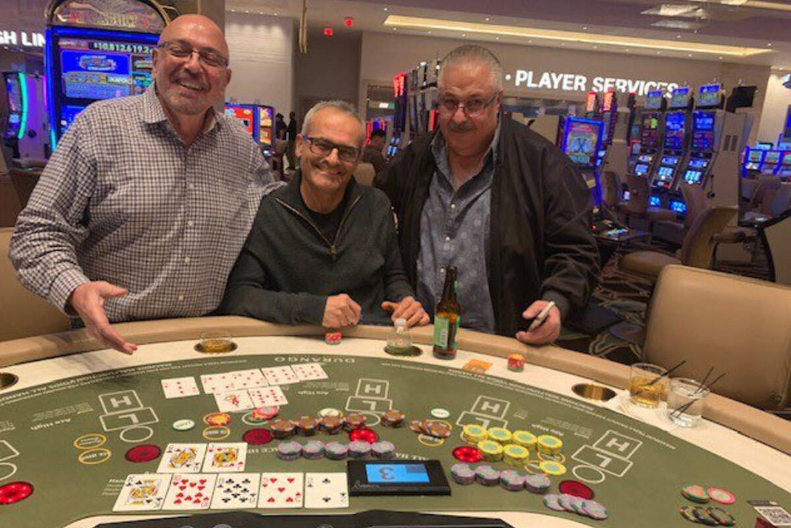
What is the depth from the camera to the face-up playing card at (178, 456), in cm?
120.6
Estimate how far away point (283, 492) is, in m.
1.122
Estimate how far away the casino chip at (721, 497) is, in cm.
119.6
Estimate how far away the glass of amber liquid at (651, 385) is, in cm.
156.9
